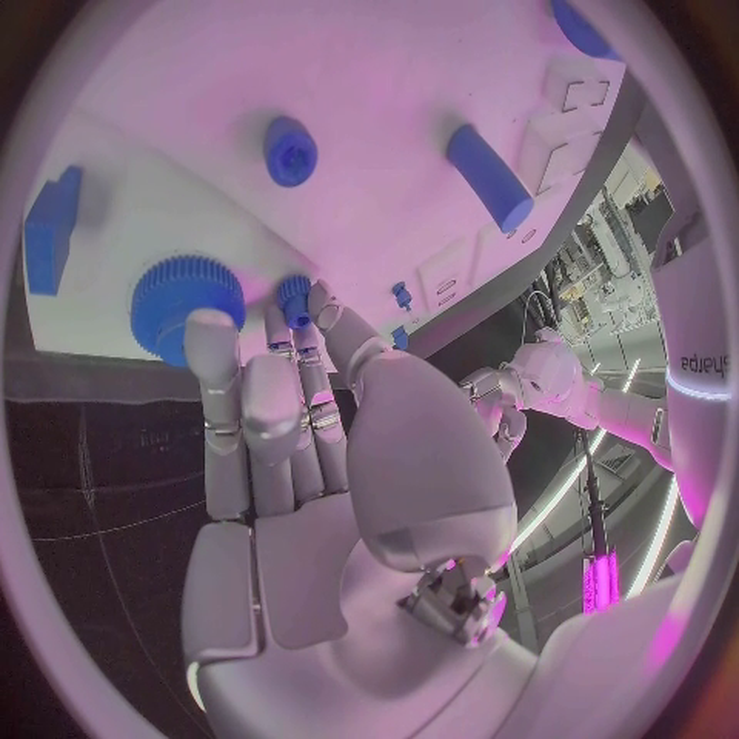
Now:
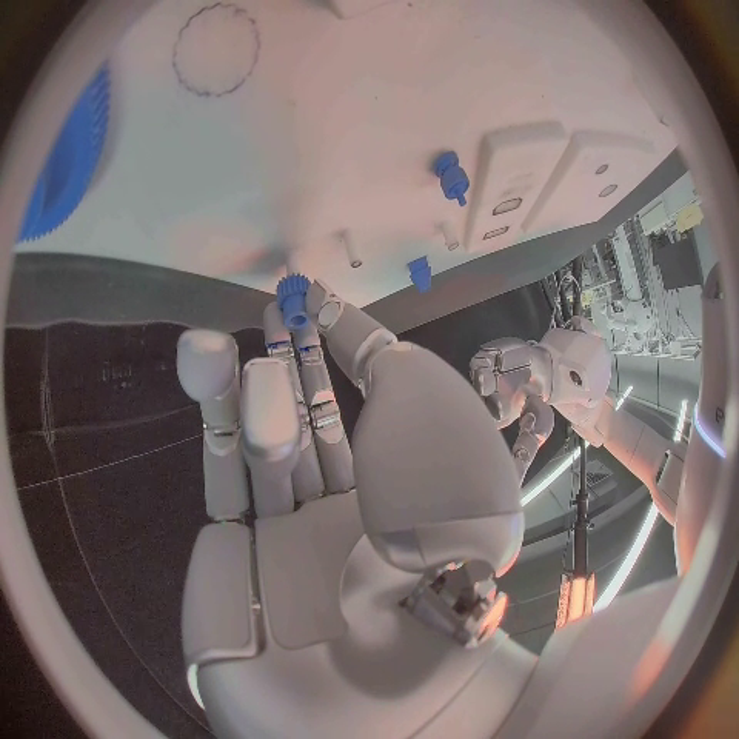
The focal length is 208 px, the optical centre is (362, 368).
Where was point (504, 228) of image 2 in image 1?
[451, 295]
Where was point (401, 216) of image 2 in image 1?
[378, 315]
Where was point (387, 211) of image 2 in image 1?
[369, 316]
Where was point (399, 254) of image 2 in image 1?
[383, 331]
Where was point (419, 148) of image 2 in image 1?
[380, 287]
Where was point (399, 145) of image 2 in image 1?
[369, 291]
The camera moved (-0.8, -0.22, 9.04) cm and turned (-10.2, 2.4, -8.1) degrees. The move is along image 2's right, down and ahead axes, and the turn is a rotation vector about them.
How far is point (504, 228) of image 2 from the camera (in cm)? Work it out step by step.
In image 1: (451, 295)
Lens distortion: too large to triangulate
Depth ≈ 14.5 cm
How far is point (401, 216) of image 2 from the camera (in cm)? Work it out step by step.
In image 1: (378, 315)
Lens distortion: too large to triangulate
Depth ≈ 12.3 cm
